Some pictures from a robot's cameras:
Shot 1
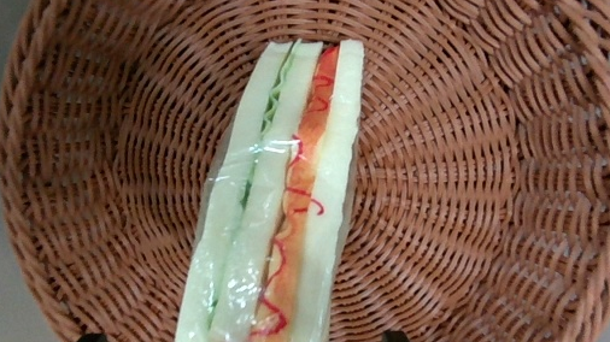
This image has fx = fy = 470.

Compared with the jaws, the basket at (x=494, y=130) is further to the right in the image.
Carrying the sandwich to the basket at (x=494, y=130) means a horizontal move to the right in the frame.
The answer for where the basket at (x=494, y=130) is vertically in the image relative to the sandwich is up.
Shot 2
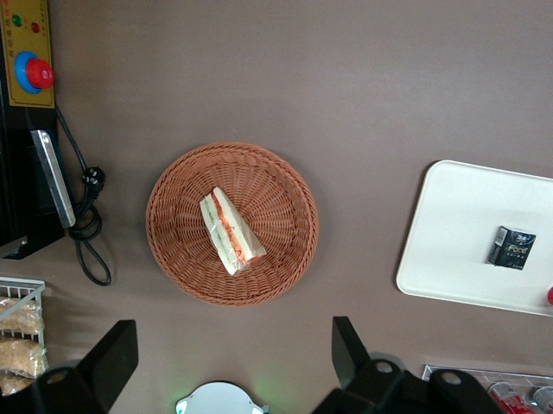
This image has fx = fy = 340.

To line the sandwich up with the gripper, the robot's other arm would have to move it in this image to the right.
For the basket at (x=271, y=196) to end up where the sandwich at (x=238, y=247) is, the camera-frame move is 4.9 centimeters left, 8.3 centimeters down and 8.2 centimeters back.
